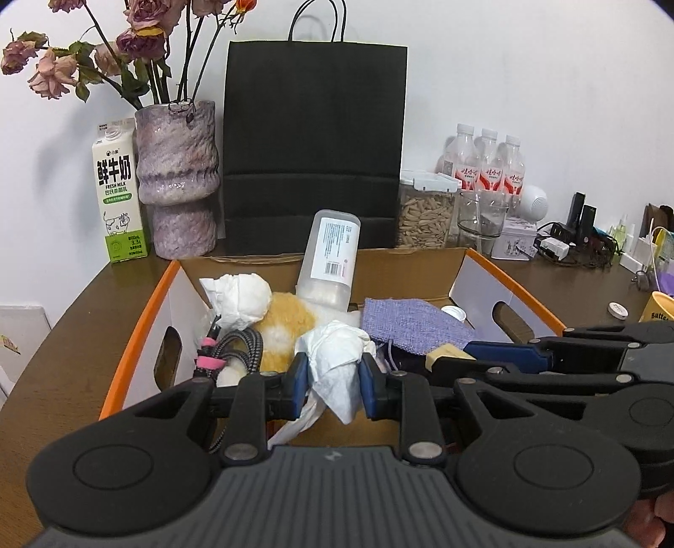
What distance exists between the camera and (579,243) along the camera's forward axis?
0.619 meters

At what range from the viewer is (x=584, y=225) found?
60.9 centimetres

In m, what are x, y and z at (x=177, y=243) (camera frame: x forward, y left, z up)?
(0.438, 0.240, 0.059)

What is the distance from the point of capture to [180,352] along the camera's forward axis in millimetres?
231

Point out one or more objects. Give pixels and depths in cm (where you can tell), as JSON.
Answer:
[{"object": "milk carton", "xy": [120, 190], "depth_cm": 39.6}, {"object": "pink tie", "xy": [210, 363]}, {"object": "crumpled white tissue", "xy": [339, 358], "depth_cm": 14.1}, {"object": "black paper bag", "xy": [314, 148], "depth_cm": 40.9}, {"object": "orange-rimmed cardboard box", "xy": [139, 333], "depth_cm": 18.5}, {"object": "purple cloth", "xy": [415, 323], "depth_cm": 25.0}]

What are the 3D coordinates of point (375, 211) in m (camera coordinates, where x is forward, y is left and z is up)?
(0.460, -0.062, 0.106)

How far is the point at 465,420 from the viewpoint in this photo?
0.077 metres

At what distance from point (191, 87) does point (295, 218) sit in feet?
0.968

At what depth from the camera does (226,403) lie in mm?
90

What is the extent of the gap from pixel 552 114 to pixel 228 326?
774mm

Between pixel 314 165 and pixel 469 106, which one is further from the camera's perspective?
pixel 469 106

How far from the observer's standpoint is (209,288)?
0.184 m

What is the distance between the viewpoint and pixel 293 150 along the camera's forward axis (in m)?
0.408

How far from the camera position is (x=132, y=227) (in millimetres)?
429

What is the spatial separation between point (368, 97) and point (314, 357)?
1.237ft

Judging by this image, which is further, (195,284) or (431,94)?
(431,94)

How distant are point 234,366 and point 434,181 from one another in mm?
402

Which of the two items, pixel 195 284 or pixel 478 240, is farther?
pixel 478 240
